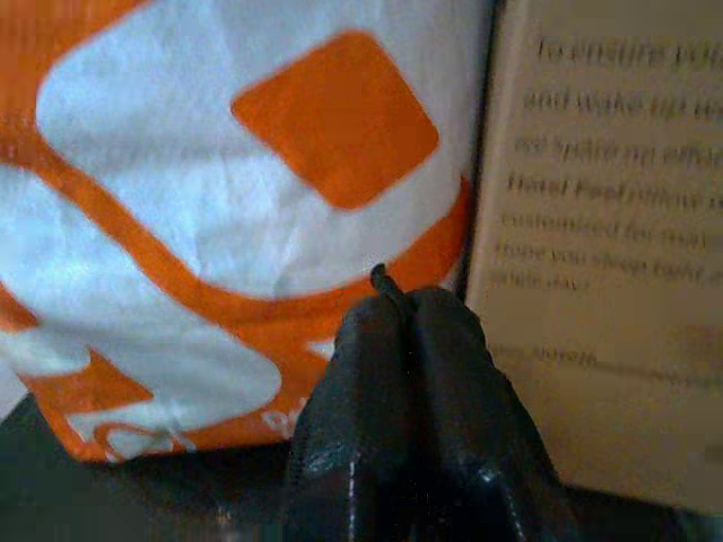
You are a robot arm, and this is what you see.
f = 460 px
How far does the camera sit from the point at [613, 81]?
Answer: About 5.0 inches.
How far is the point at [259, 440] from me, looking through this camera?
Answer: About 10.6 inches.
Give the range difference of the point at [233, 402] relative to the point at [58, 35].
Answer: About 4.2 inches.
